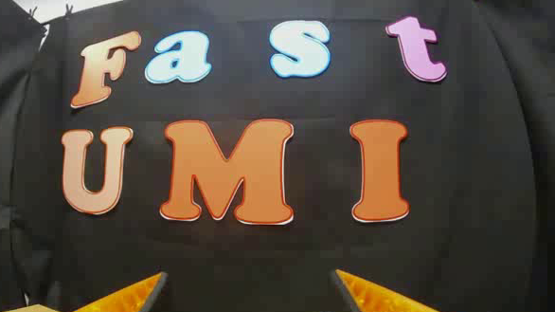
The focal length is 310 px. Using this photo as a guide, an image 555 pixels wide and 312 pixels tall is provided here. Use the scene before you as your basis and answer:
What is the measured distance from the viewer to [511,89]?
0.830 meters

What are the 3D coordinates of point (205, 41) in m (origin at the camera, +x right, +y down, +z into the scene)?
(-0.243, -0.457, 0.993)

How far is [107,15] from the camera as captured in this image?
1103 millimetres

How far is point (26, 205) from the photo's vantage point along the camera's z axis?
2.854 feet

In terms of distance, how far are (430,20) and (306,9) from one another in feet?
1.592

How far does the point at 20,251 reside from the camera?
2.682 ft

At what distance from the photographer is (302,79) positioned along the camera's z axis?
2.981 ft

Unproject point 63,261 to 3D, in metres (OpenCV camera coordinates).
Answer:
(-0.720, 0.423, 0.825)

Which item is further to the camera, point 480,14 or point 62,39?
point 62,39

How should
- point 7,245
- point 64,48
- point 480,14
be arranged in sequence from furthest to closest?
1. point 64,48
2. point 480,14
3. point 7,245

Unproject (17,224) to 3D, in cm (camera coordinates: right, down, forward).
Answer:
(-97.4, 30.9, 84.6)

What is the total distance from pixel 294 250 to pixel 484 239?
540 millimetres

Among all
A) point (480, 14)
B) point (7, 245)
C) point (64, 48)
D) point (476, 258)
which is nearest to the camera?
point (476, 258)

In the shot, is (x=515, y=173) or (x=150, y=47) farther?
(x=150, y=47)

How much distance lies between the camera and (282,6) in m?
1.035

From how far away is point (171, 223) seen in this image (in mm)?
804

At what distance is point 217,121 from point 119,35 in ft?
2.169

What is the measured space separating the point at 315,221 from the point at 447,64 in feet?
2.441

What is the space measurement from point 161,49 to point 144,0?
0.394m

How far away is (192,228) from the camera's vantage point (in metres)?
0.793

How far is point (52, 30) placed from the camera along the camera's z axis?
1.105 metres

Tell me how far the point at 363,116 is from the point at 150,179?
2.121ft

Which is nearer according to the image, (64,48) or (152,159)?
(152,159)
